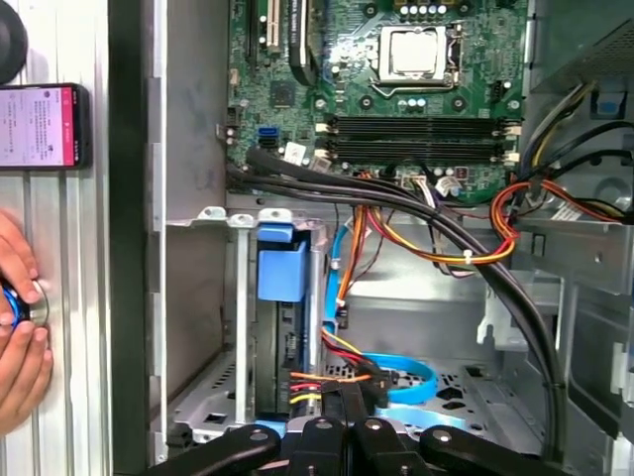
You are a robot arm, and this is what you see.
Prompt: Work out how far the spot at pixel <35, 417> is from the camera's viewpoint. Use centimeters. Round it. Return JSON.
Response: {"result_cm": 41}

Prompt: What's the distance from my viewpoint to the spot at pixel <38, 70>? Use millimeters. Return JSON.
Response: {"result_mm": 380}

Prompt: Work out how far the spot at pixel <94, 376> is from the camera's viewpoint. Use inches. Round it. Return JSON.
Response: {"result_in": 16}

